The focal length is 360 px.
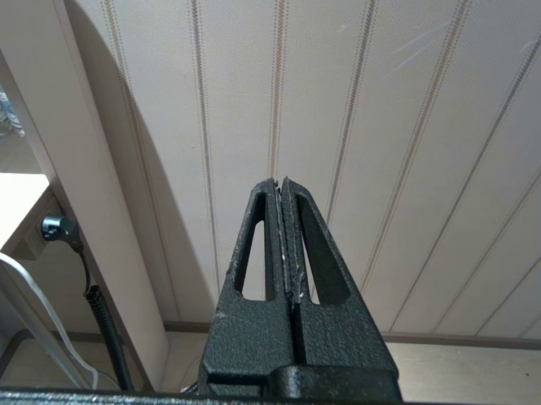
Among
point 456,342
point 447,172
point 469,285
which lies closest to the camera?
point 447,172

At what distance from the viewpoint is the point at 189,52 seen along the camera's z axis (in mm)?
520

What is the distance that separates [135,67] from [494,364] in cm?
114.1

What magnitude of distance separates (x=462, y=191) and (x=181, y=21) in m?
0.535

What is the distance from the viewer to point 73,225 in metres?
0.458

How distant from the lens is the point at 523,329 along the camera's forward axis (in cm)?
89.7

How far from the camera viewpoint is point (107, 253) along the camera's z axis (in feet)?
1.964

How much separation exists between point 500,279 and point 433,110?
446 millimetres

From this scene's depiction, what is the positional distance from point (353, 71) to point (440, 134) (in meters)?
0.176

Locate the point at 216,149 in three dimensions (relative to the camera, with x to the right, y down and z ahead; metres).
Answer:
(-0.095, -0.093, 0.624)

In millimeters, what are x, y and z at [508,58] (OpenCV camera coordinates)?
(320, -195, 506)

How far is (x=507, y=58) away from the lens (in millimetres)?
505

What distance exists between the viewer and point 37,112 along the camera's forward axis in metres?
0.401

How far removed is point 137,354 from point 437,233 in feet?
2.168

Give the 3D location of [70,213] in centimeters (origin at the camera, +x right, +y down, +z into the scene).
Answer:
(-27.9, 1.5, 48.3)

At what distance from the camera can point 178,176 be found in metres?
0.667

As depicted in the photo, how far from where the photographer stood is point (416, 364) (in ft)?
3.316

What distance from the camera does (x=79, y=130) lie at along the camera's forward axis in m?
0.503

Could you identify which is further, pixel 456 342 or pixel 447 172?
pixel 456 342

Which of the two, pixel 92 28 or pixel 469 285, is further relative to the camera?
pixel 469 285

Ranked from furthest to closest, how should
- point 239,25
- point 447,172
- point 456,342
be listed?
point 456,342 → point 447,172 → point 239,25

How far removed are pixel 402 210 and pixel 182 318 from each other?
650mm
